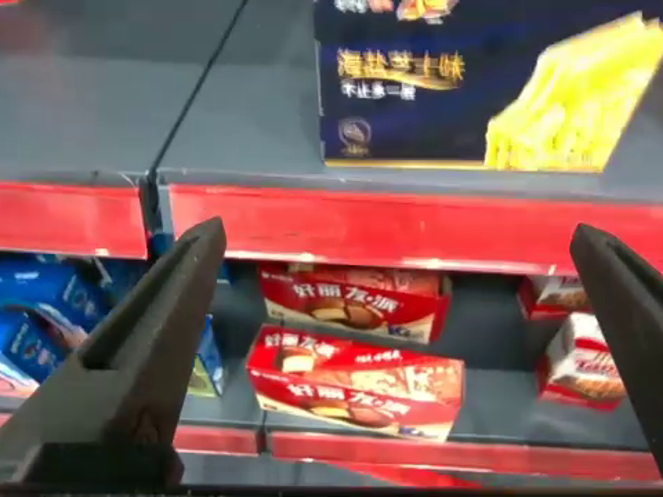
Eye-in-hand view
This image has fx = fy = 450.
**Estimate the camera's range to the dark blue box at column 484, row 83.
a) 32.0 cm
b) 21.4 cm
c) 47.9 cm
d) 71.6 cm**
b

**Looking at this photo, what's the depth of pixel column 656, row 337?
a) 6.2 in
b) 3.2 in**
b

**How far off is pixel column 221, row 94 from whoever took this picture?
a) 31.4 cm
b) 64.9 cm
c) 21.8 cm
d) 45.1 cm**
a

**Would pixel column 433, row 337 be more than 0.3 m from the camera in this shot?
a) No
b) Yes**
b

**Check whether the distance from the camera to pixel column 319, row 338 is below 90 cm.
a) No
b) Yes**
b

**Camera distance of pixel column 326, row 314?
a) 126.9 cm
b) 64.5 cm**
b

